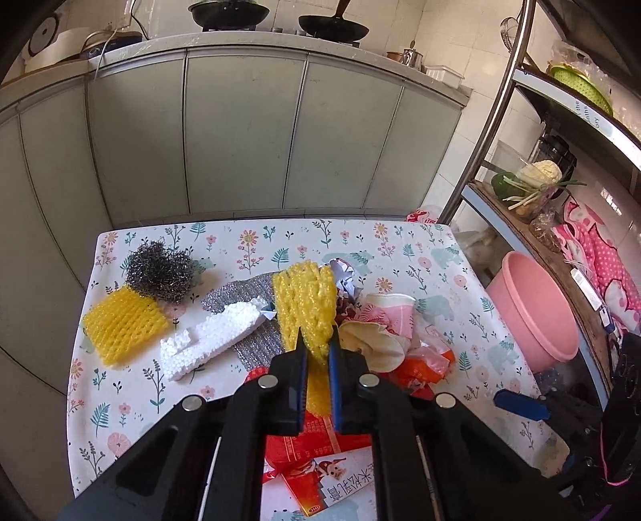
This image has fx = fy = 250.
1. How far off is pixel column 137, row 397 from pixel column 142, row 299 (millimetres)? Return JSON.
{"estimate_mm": 88}
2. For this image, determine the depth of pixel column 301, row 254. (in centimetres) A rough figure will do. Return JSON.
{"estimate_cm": 28}
